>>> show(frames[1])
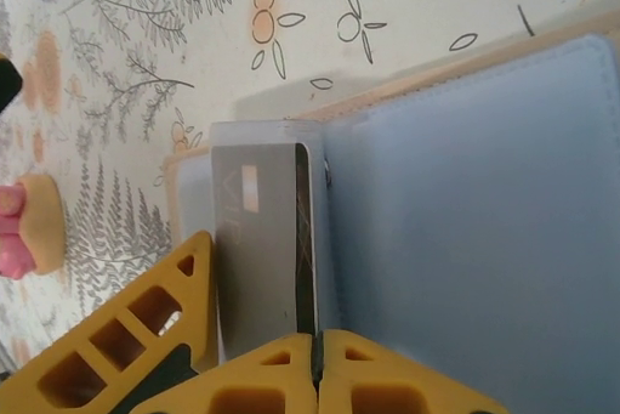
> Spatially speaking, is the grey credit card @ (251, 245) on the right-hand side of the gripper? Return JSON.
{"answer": false}
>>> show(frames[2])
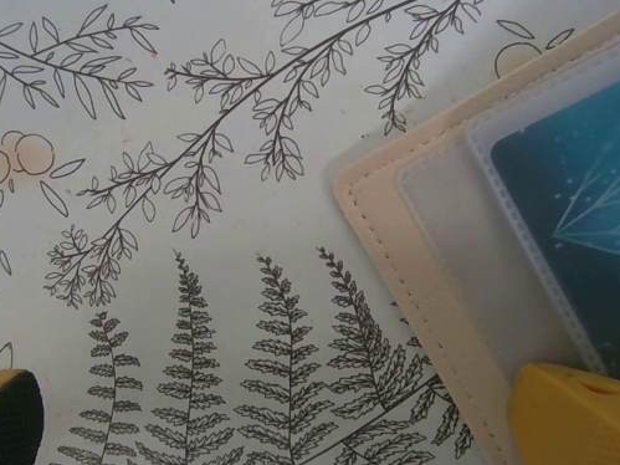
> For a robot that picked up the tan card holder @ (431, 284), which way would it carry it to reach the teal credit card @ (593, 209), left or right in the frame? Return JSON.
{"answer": "right"}
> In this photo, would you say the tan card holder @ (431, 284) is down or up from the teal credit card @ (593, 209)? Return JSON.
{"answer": "down"}
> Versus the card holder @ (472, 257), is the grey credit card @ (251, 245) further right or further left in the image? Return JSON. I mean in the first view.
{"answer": "left"}
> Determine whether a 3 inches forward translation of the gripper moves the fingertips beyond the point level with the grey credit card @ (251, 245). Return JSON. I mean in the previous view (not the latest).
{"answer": true}
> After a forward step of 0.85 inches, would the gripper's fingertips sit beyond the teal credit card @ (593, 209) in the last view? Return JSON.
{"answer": true}
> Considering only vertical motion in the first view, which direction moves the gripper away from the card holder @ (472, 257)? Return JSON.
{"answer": "down"}
